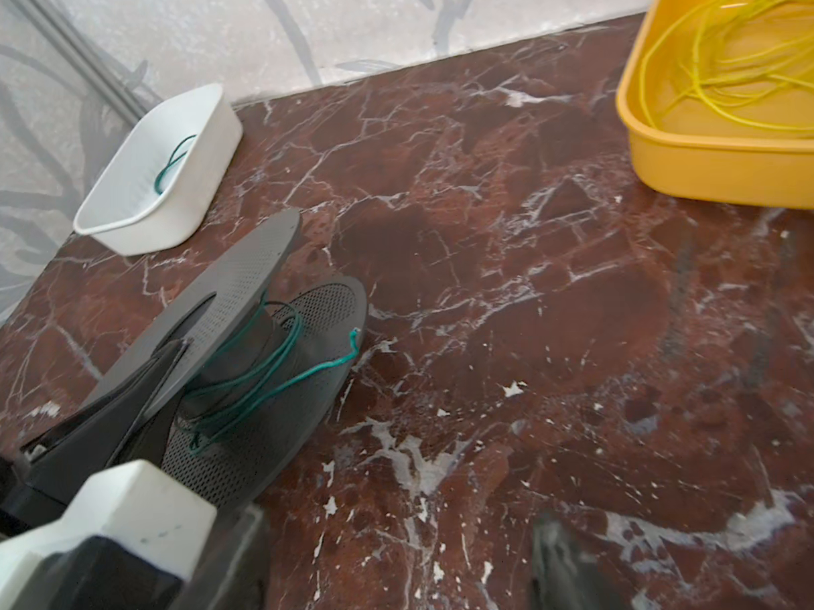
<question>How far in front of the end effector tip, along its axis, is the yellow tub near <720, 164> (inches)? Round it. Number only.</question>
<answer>8</answer>
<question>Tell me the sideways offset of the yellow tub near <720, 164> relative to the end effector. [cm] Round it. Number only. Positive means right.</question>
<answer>21</answer>
